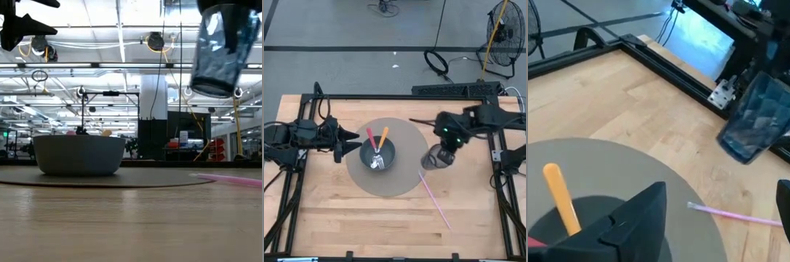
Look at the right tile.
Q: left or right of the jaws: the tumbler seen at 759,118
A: From what I can see, right.
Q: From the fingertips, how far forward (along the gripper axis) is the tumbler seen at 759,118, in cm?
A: 24.8 cm along the approach axis.
